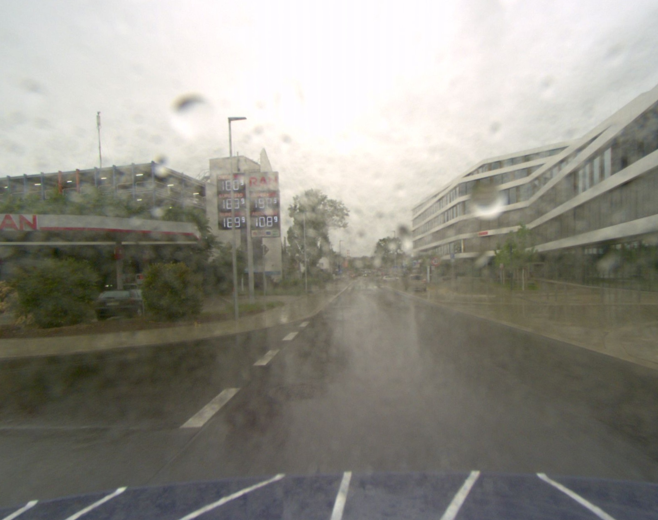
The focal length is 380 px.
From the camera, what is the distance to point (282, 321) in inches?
613

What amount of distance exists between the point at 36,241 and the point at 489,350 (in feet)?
100

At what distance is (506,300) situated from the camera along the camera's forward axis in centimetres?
2227

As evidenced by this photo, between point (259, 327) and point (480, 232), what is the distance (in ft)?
241

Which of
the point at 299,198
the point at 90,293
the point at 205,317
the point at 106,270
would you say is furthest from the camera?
the point at 299,198

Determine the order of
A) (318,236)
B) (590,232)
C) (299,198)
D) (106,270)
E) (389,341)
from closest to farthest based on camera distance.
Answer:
(389,341), (590,232), (106,270), (318,236), (299,198)

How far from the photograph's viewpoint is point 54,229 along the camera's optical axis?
21641 mm

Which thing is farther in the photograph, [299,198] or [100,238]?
[299,198]

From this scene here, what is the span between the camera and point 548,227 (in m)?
54.3

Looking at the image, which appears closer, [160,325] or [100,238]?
[160,325]

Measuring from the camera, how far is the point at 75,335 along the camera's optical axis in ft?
42.5

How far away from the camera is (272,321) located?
1554cm

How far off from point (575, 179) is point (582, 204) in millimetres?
4107

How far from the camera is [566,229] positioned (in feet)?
148

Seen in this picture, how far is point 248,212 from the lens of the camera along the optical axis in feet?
70.0

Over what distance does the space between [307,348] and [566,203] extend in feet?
150

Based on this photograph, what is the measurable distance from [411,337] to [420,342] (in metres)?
0.74

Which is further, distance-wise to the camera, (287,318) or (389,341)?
(287,318)

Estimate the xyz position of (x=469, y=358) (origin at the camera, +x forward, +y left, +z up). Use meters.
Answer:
(7.33, -2.83, -1.98)

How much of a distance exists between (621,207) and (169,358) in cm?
3479

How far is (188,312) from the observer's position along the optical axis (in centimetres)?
1454

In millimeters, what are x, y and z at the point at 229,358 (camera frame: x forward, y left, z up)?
(8592, 2232, -2258)

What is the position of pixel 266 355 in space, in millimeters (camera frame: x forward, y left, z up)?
(8731, 1415, -2222)
